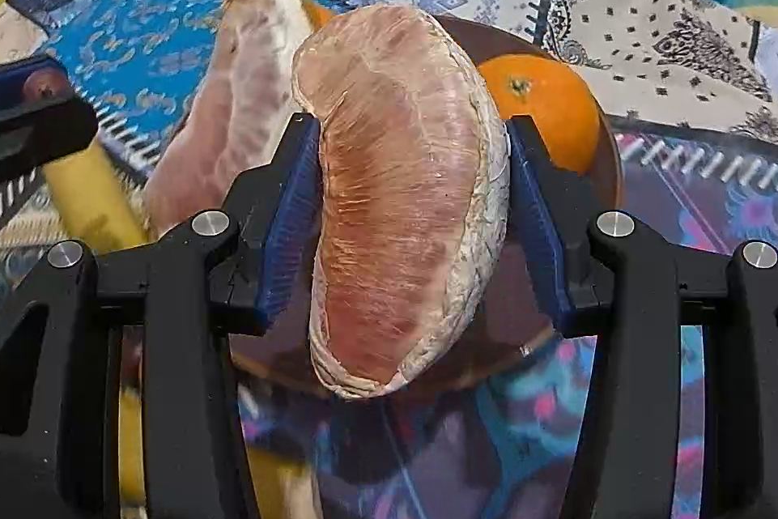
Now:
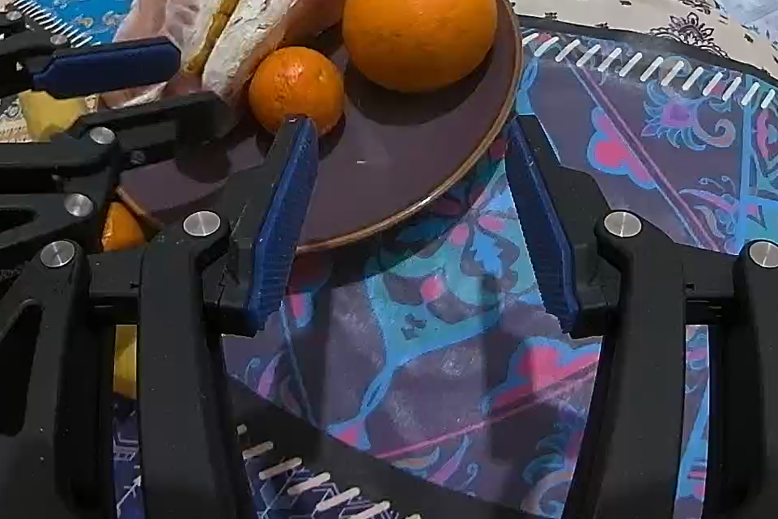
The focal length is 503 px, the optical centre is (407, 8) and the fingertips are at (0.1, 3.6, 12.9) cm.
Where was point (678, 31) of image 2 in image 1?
[753, 128]
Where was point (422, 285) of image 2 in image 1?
[534, 404]
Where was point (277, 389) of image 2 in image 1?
[393, 513]
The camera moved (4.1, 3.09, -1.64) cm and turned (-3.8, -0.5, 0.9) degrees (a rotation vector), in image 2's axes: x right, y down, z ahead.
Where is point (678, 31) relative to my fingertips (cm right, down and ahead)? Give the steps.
In image 1: (753, 128)
Lens distortion: too large to triangulate
Depth by eye ≈ 21.3 cm
Right of the camera ≈ 12.8 cm
Down from the camera ≈ 1.1 cm
From the fingertips = (right, down, depth) − fingertips = (12.8, 1.1, 21.3) − (0.1, 3.6, 12.9) = (12.7, -2.5, 8.4) cm
If I closed now, would that point be between the fingertips? no
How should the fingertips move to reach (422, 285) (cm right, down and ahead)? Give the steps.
In image 1: (534, 404)
Lens distortion: too large to triangulate
Depth by eye ≈ 15.1 cm
Right of the camera ≈ 0.5 cm
Down from the camera ≈ 9.3 cm
From the fingertips = (right, down, depth) − fingertips = (0.5, 9.3, 15.1) − (0.1, 3.6, 12.9) = (0.4, 5.7, 2.2) cm
If I closed now, would that point be between the fingertips? no
